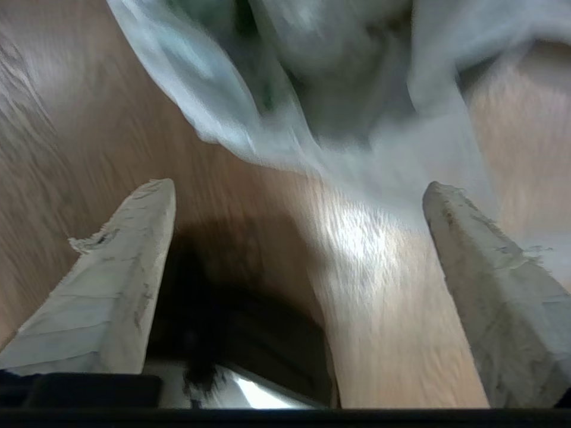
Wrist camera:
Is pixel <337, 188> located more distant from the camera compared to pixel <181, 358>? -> yes
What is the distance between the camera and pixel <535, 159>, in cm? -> about 50.8cm
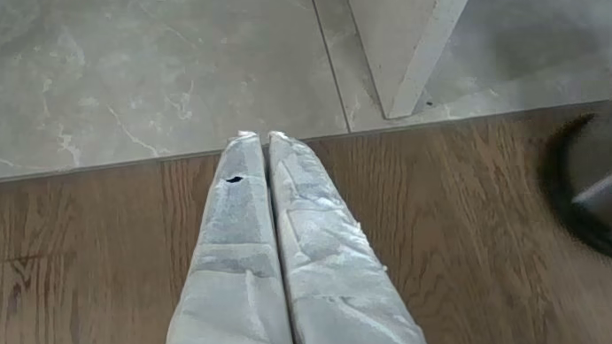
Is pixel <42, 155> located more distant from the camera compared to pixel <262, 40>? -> no
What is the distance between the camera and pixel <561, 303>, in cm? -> about 83.0cm
